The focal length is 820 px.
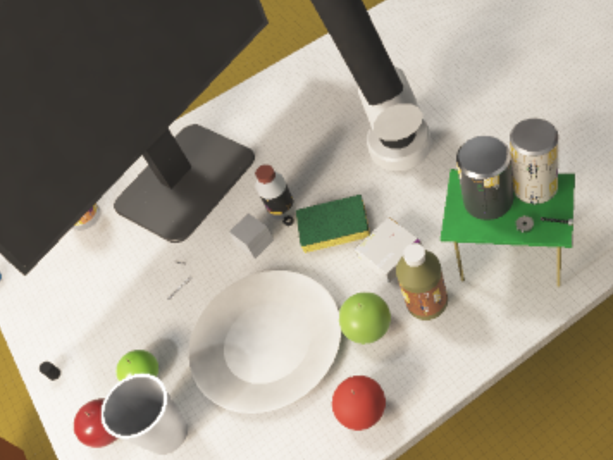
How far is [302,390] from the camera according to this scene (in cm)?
122.1

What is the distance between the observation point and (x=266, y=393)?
1.239m

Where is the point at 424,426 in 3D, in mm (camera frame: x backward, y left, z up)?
(-1158, -168, -279)

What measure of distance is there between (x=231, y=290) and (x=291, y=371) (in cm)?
17.6

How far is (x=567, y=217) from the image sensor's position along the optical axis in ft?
3.661

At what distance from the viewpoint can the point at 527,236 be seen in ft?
3.662

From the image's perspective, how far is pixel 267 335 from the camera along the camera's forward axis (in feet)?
4.260

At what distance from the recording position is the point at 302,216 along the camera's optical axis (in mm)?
1377

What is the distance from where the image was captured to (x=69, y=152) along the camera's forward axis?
1275 mm

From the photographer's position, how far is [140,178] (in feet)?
5.022

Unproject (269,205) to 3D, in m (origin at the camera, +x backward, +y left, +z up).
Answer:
(-1.387, 0.058, 0.040)

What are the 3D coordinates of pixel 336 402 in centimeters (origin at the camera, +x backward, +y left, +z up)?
(-114.7, -4.4, -23.8)

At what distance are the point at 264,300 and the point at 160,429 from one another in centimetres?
26.2

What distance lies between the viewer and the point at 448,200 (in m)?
1.182
